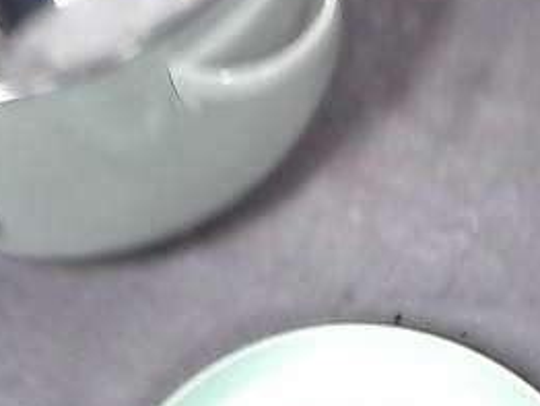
At what distance from the camera does the surface at x=153, y=326 appear? Tell me briefly.

The surface at x=153, y=326 is at a depth of 417mm.

How far back is the surface at x=44, y=50 relative to the surface at x=198, y=310, as seen by the camera? Tell me briefly.

Along the optical axis, the surface at x=44, y=50 is offset behind the surface at x=198, y=310 by 65mm.

Has the surface at x=182, y=130 got more than 200mm of space between it and the camera? (yes/no)

yes

